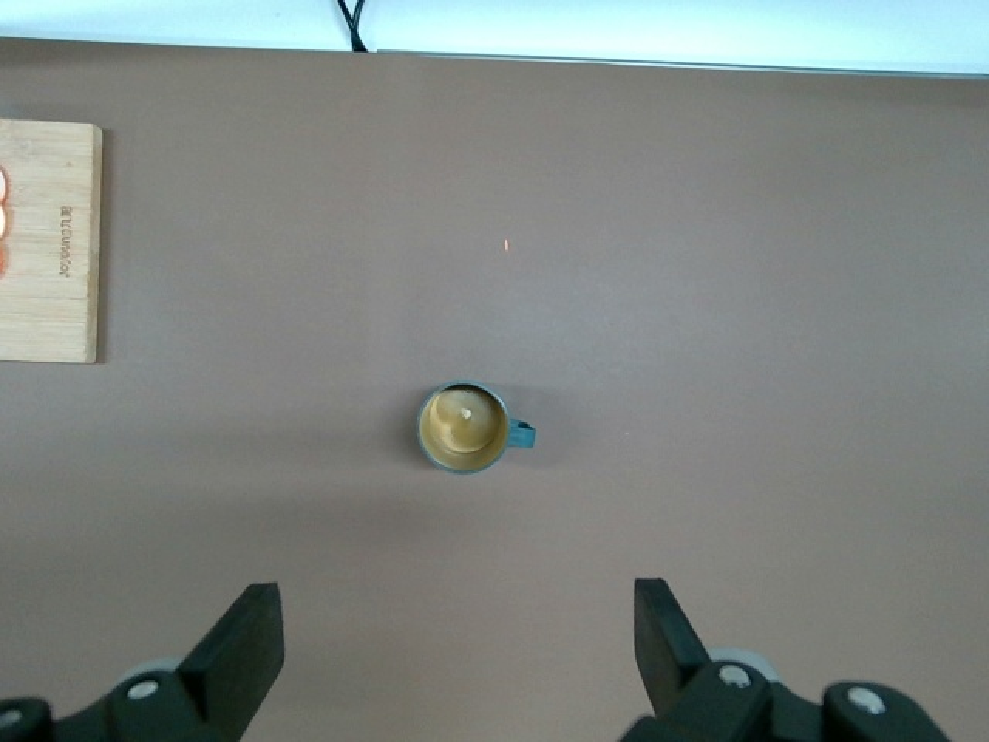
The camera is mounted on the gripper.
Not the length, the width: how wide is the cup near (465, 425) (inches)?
~3.7 inches

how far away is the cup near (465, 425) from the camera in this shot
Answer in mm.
~615 millimeters

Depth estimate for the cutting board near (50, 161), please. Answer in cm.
~58.7 centimeters

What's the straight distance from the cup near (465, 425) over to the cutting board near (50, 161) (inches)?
~19.3 inches

